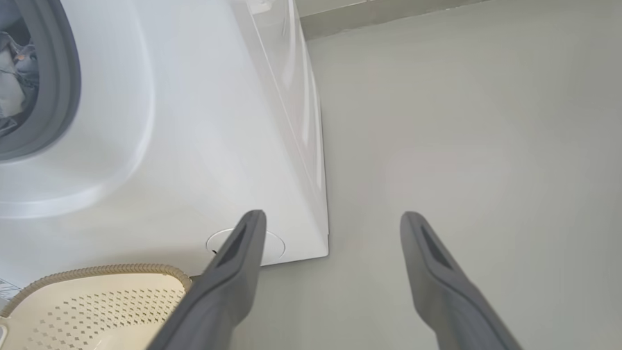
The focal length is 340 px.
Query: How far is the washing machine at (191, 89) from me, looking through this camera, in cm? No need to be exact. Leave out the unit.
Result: 27
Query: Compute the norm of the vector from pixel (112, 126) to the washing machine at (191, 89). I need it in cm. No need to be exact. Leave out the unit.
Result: 11
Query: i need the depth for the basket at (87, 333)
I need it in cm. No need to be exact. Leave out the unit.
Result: 50
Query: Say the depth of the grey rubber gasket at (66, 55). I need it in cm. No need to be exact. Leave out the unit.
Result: 27
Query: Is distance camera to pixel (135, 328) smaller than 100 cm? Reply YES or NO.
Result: YES.
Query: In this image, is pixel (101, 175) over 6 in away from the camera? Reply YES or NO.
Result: YES.
